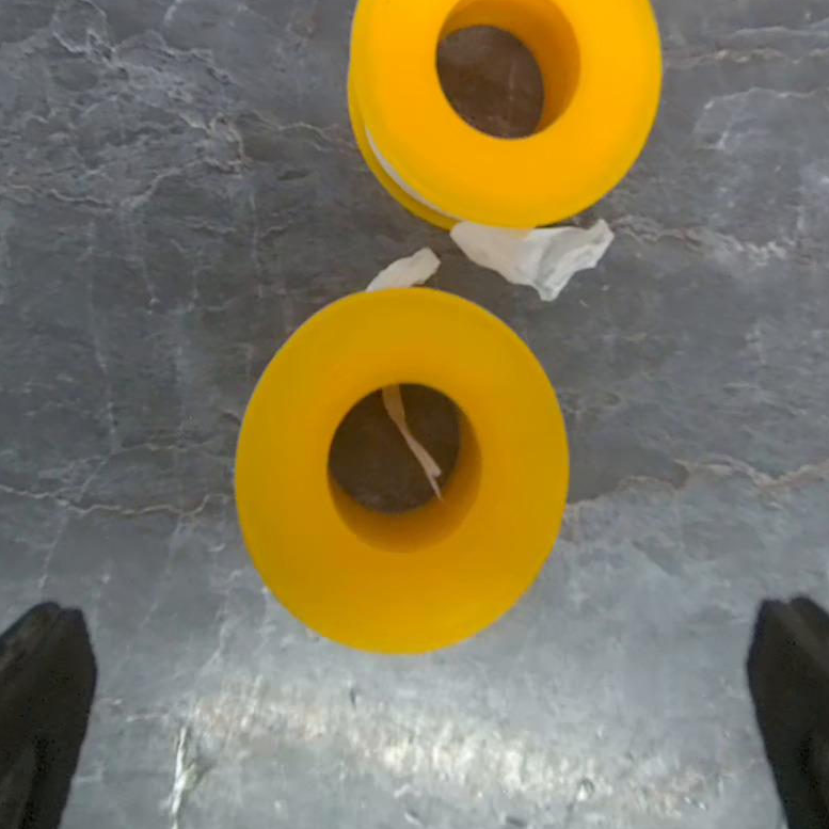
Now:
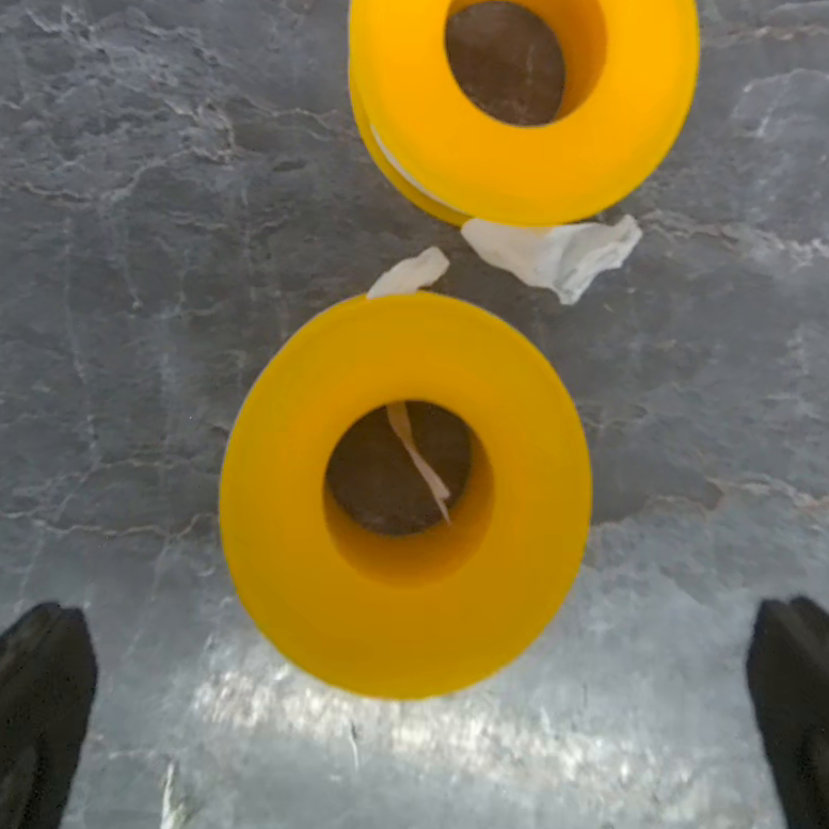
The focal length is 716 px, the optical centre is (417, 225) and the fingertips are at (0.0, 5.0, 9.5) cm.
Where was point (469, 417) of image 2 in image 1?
[460, 400]
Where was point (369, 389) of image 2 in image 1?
[369, 374]
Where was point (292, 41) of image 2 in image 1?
[296, 61]
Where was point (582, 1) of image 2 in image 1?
[558, 27]
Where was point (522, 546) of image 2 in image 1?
[506, 519]
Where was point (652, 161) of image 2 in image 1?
[621, 170]
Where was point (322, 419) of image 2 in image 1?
[326, 403]
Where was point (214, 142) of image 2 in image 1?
[225, 153]
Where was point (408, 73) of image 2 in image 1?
[403, 90]
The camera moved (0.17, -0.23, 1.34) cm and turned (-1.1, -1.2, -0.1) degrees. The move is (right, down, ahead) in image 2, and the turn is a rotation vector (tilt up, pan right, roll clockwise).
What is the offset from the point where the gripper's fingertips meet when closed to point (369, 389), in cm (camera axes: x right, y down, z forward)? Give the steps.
Same point in image 1: (369, 374)
Lens distortion: small
Corrected for the turn = (369, 374) rotated by (1.1, 1.2, 0.1) degrees = (384, 359)
Disparity in y = 359 - 389 = -30 px
Pixels from centre = 359 - 225 = 134 px
Depth = (focal length * move down - pixels from centre * move ahead) / disparity = (716 * (-0.23) - 134 * 1.34) / (-30) = (-164.68 - 179.56) / (-30) = -344.24 / (-30) = 11.5 cm
Right of the camera = (x - centre x) * depth / focal length = (369 - 417) * 11.5 / 716 = -0.8 cm
Down from the camera = (y - centre y) * depth / focal length = (389 - 225) * 11.5 / 716 = 2.6 cm
From the fingertips = (right, down, depth) - fingertips = (-0.8, 2.6, 11.5) - (0.0, 5.0, 9.5) = (-0.8, -2.4, 2.0) cm
Would closing now pinch that exact spot? no
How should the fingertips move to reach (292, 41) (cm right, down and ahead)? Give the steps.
Same point in image 1: (296, 61)
Lens distortion: small
Corrected for the turn = (296, 61) rotated by (1.1, 1.2, 0.1) degrees = (311, 47)
Disparity in x = 311 - 292 = 19 px
Pixels from centre = 311 - 417 = -106 px
Depth = (focal length * move right - pixels from centre * move ahead) / disparity = (716 * 0.17 - (-106) * 1.34) / 19 = (121.72 - (-142.04)) / 19 = 263.76 / 19 = 13.9 cm
Right of the camera: about -2.4 cm
Down from the camera: about -3.4 cm
From the fingertips = (right, down, depth) - fingertips = (-2.4, -3.4, 13.9) - (0.0, 5.0, 9.5) = (-2.4, -8.4, 4.4) cm
Would closing now pinch that exact spot? no
